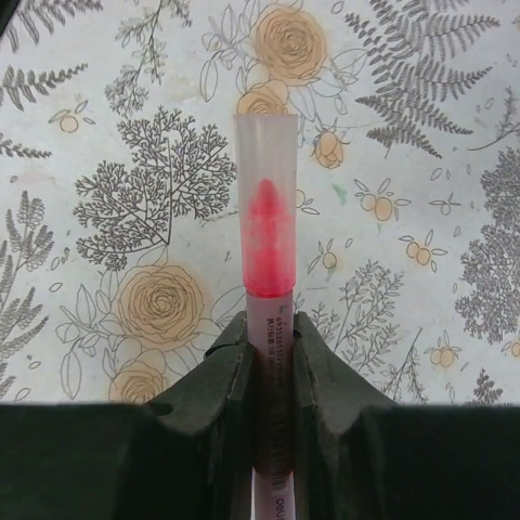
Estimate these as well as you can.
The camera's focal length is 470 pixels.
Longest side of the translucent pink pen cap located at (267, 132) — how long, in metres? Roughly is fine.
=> 0.04 meters
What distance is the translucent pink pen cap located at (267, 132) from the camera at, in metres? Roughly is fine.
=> 0.10 meters
